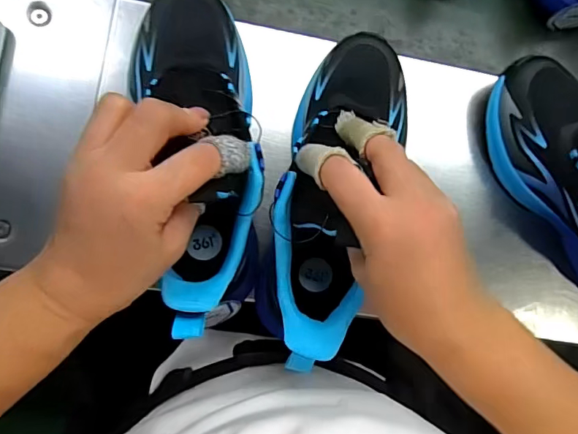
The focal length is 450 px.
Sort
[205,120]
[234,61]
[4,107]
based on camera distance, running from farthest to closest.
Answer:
1. [4,107]
2. [234,61]
3. [205,120]

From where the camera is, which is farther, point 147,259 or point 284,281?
point 284,281

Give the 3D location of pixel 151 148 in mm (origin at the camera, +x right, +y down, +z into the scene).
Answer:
(-68, -35, 234)

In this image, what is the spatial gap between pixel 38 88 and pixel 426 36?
34.5 cm

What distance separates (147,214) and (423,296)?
0.473ft

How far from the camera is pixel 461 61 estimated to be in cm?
42.6

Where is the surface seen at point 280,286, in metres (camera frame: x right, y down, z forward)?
(-0.004, 0.044, 0.292)

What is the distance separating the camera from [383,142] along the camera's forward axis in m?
0.254

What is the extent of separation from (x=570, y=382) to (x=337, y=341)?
12.7 cm

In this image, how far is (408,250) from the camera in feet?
0.727

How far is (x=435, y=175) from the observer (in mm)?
398

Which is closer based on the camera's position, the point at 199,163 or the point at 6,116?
the point at 199,163

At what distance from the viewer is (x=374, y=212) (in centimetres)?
23.0

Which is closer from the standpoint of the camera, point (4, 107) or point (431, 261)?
point (431, 261)

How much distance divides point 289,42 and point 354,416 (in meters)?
0.369

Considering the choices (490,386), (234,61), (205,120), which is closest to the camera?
(490,386)

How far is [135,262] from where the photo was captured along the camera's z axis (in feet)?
0.774

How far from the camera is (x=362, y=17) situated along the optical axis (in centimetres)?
42.4

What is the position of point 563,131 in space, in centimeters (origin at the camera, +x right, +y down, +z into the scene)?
(22.2, -6.9, 34.5)

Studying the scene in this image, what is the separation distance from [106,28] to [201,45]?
0.112 metres

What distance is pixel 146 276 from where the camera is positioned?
9.72 inches

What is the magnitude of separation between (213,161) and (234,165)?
0.016 metres

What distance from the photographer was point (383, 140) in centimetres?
25.6
